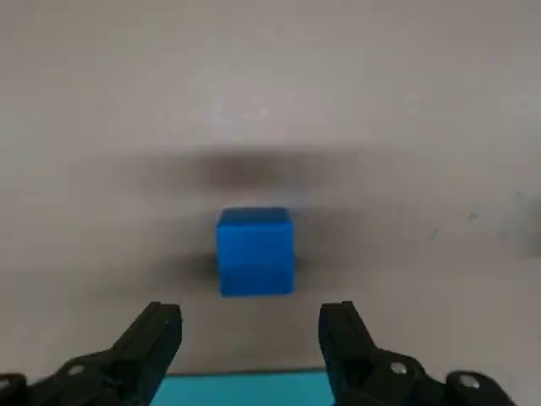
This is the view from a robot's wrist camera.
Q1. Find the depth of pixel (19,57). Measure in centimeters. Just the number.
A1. 22.0

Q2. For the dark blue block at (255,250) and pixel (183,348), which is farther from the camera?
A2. pixel (183,348)

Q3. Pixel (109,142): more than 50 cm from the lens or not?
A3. Nope

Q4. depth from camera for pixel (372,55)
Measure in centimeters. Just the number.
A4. 23.3

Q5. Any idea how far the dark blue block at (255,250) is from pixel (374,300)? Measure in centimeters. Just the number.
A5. 12.7

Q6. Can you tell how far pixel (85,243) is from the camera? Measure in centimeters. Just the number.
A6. 24.9

